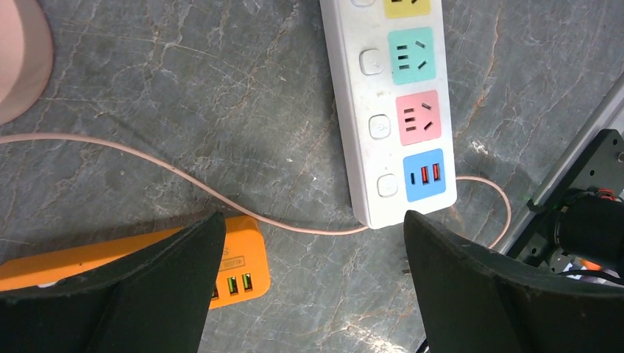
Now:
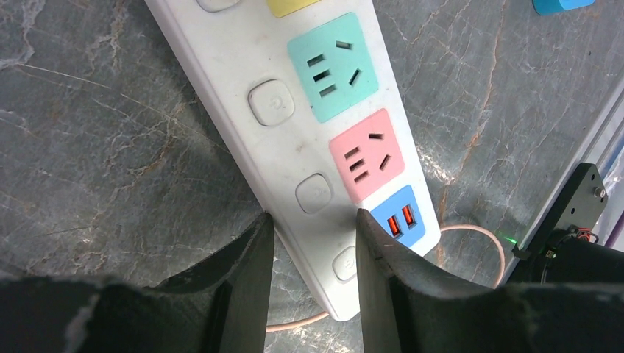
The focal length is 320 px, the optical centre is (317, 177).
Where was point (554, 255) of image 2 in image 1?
[567, 209]
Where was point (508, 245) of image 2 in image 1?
[522, 199]
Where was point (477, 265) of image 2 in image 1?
[489, 212]
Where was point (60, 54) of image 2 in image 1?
[194, 39]
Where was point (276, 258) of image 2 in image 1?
[315, 178]
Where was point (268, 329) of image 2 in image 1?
[309, 231]
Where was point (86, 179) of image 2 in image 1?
[203, 111]
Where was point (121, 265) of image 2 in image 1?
[219, 167]
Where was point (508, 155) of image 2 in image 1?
[515, 116]
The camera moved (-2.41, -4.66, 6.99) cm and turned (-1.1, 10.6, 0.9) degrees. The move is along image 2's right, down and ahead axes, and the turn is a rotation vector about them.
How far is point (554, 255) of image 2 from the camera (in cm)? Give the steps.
In image 1: (567, 209)
Lens distortion: small
Corrected for the turn = (567, 209) rotated by (1.1, -10.6, -0.9) degrees = (483, 196)
Shift in x = 483 − 554 = -71 px
Pixels from centre = 483 − 317 = 166 px
Depth = (focal length × move right − pixels from centre × move ahead) ÷ shift = (320 × (-2.41) − 166 × 6.99) ÷ (-71) = (-771.2 − 1160.34) ÷ (-71) = -1931.54 ÷ (-71) = 27.2 cm
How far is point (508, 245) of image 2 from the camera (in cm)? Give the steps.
In image 1: (522, 199)
Lens distortion: small
Corrected for the turn = (522, 199) rotated by (1.1, -10.6, -0.9) degrees = (447, 189)
Shift in x = 447 − 508 = -61 px
Pixels from centre = 447 − 317 = 130 px
Depth = (focal length × move right − pixels from centre × move ahead) ÷ shift = (320 × (-2.41) − 130 × 6.99) ÷ (-61) = (-771.2 − 908.7) ÷ (-61) = -1679.9 ÷ (-61) = 27.5 cm
